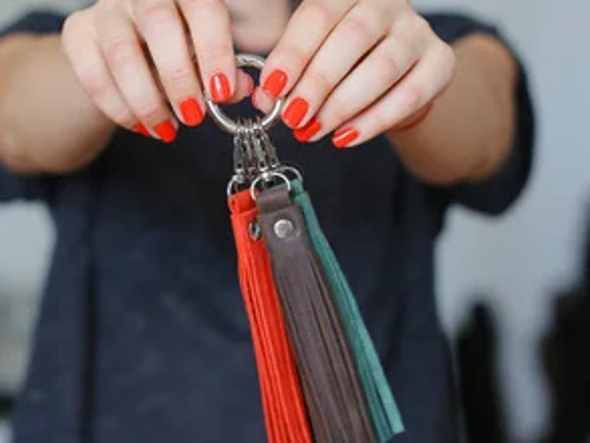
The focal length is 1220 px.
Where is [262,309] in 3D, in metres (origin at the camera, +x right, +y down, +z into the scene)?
(-0.01, 0.04, 0.51)

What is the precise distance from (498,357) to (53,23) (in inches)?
53.2

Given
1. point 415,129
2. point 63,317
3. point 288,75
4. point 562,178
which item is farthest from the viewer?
point 562,178

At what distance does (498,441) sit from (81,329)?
1256 mm

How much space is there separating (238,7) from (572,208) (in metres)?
1.21

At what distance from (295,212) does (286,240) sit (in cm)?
1

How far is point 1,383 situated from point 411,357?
4.72 feet

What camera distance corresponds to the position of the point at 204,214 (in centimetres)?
78

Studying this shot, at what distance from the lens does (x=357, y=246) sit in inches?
31.0

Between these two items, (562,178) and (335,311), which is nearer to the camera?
(335,311)

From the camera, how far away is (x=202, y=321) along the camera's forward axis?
2.52 feet

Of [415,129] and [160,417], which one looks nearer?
[415,129]

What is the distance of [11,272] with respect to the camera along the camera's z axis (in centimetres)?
249

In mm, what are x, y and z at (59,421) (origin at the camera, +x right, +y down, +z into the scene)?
(-146, 124, 759)

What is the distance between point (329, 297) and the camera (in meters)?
0.51

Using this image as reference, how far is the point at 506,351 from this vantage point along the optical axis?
200 cm

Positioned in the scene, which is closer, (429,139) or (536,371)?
(429,139)

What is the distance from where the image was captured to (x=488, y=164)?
2.38ft

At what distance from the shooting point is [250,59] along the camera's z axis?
50cm

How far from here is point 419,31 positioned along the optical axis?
1.68 feet

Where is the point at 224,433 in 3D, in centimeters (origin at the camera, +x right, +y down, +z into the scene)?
(-4, 13, 76)

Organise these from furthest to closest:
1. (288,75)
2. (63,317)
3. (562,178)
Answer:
1. (562,178)
2. (63,317)
3. (288,75)

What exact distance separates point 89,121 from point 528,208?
4.63ft
